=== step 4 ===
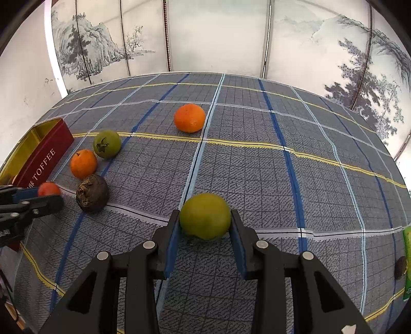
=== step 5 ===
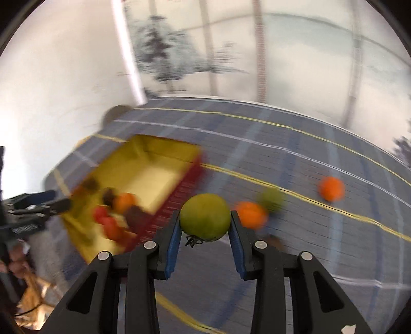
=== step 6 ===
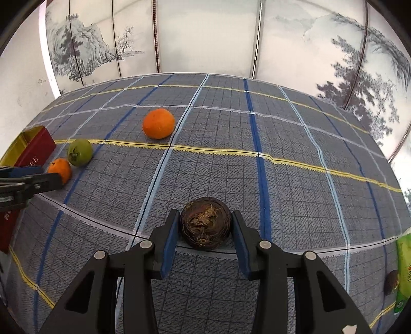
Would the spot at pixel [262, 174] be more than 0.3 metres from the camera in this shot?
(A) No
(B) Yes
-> A
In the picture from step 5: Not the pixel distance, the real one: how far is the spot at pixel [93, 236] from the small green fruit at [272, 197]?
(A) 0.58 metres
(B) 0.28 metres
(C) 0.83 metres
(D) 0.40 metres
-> B
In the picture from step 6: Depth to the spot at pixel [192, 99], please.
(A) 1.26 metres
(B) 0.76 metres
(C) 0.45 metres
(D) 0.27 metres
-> D
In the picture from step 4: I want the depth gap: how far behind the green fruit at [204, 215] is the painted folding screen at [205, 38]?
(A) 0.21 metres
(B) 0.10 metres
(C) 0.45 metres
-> C
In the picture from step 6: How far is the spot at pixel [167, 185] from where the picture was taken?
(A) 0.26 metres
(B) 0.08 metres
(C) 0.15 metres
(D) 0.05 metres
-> C
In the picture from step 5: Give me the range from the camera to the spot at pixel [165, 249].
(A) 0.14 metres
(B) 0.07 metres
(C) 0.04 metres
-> B
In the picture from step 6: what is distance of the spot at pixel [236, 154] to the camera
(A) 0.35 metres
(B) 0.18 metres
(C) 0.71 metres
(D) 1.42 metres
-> B
